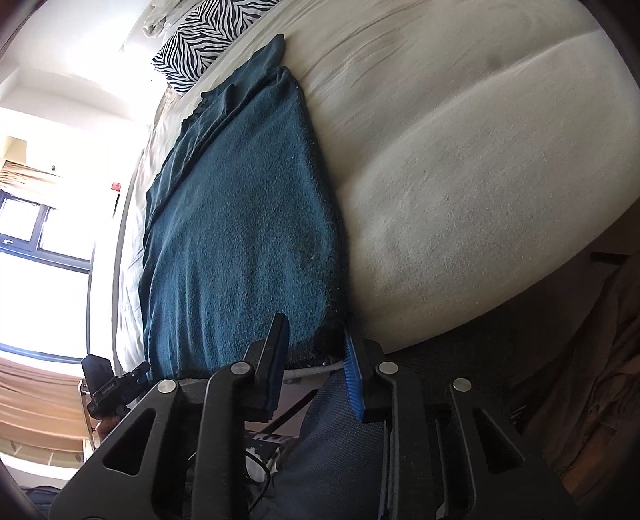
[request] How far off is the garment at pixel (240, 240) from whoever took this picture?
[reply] From the viewpoint of this photo, the garment at pixel (240, 240) is 0.243 m away.
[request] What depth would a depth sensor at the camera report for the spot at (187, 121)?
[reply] The depth of the spot at (187, 121) is 0.486 m.
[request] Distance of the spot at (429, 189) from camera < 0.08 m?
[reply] Nope
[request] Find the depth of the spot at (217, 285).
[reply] The depth of the spot at (217, 285) is 0.255 m.
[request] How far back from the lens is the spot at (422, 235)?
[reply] The spot at (422, 235) lies at roughly 0.142 m from the camera.
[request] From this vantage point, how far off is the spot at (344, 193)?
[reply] The estimated depth of the spot at (344, 193) from the camera is 0.184 m.
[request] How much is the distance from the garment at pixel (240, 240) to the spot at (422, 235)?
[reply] The distance separating the garment at pixel (240, 240) and the spot at (422, 235) is roughly 0.174 m.
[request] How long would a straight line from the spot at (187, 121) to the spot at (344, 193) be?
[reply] Measured point to point, the spot at (187, 121) and the spot at (344, 193) are 0.536 m apart.
